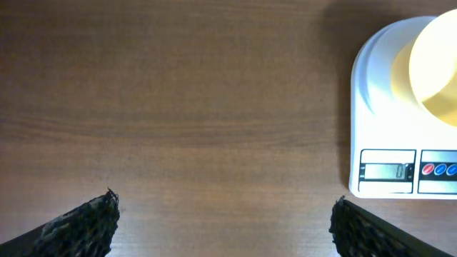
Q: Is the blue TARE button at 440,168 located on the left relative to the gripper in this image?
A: no
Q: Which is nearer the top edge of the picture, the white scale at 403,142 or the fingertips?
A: the white scale at 403,142
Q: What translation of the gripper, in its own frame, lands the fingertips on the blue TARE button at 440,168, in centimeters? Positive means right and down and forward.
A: (26.1, 9.6, 16.2)
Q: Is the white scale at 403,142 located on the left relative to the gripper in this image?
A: no
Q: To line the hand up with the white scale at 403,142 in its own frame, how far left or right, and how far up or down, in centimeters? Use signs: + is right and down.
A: (21.4, 6.6)
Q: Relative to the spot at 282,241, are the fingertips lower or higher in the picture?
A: higher
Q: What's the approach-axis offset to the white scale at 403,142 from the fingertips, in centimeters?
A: 17.5
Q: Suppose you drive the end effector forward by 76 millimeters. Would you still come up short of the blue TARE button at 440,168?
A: yes
